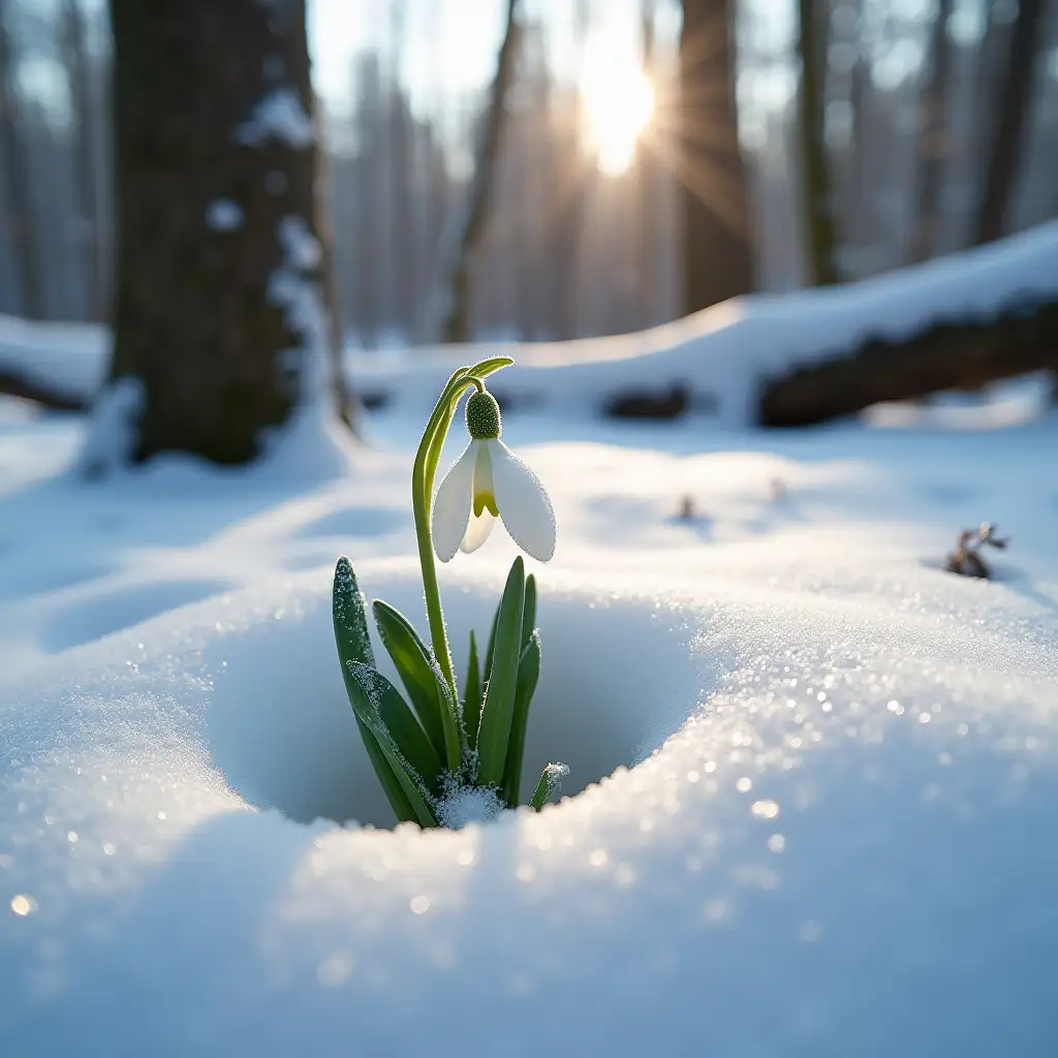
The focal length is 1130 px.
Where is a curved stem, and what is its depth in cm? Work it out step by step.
Position in the image: (425, 534)
Endpoints: (449, 769), (453, 372)
Size in pixels = sqrt((453 - 449)**2 + (769 - 372)**2) = 397 px
Actual size ~ 7.1 cm
Depth = focal length * actual size / size in pixels = 1130 * 7.1 / 397 = 20.2 cm
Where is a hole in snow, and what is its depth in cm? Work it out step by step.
Position in the image: (568, 715)
Endpoints: (209, 723), (708, 668)
Size in pixels = sqrt((708 - 209)**2 + (723 - 668)**2) = 502 px
Actual size ~ 10.3 cm
Depth = focal length * actual size / size in pixels = 1130 * 10.3 / 502 = 23.2 cm
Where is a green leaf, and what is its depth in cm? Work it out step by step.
Position in the image: (362, 652)
Endpoints: (339, 559), (398, 819)
Size in pixels = sqrt((398 - 339)**2 + (819 - 559)**2) = 267 px
Actual size ~ 5.0 cm
Depth = focal length * actual size / size in pixels = 1130 * 5.0 / 267 = 21.2 cm
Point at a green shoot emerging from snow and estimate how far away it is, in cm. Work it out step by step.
Position in the image: (499, 687)
Endpoints: (436, 823), (484, 360)
Size in pixels = sqrt((484 - 436)**2 + (823 - 360)**2) = 465 px
Actual size ~ 8.6 cm
Depth = focal length * actual size / size in pixels = 1130 * 8.6 / 465 = 20.9 cm
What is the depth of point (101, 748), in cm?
19.4
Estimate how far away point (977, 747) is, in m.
0.174
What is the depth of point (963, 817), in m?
0.164
